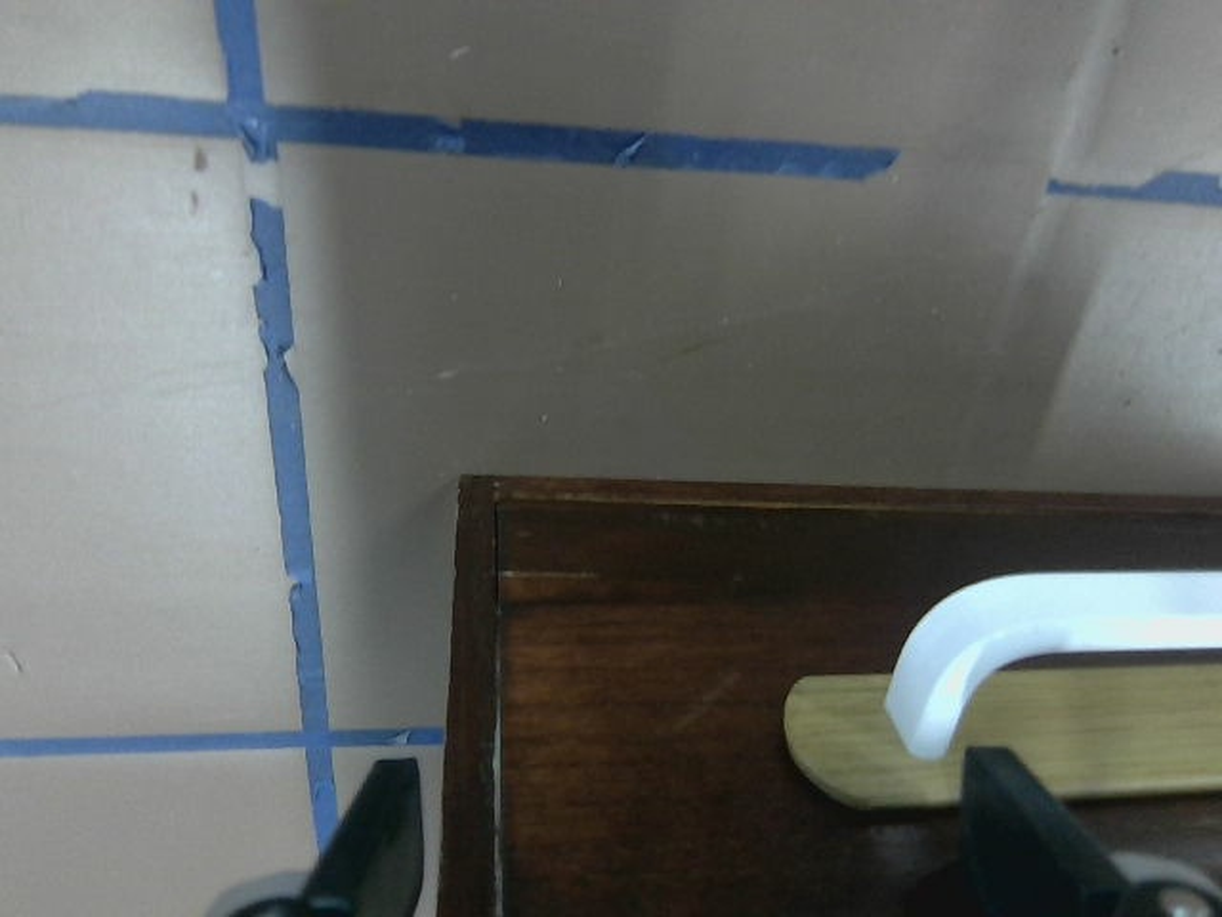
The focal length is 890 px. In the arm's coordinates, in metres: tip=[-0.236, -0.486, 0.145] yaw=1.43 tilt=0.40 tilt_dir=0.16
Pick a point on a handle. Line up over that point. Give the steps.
Handle: at (1117, 621)
Going straight down, the gripper lands at: (595, 413)
Gap right in the image ≈ 0.109 m
Gap up in the image ≈ -0.005 m
Image right, in the arm's axes = (cos(yaw), sin(yaw)) = (cos(1.43), sin(1.43)) = (0.140, 0.990)
Image up, in the arm's axes = (-sin(yaw), cos(yaw)) = (-0.990, 0.140)
Move = gap right × image right + gap up × image up = 0.109 × (0.140, 0.990) + (-0.005) × (-0.990, 0.140) = (0.020, 0.107) m
Target = tip + move = (-0.236, -0.486) + (0.020, 0.107) = (-0.216, -0.379) m
Distance to move = √(0.020² + 0.107²) = 0.109 m
Lined up before the move (within 0.02 m)? 0.109 ≥ 0.02, so no
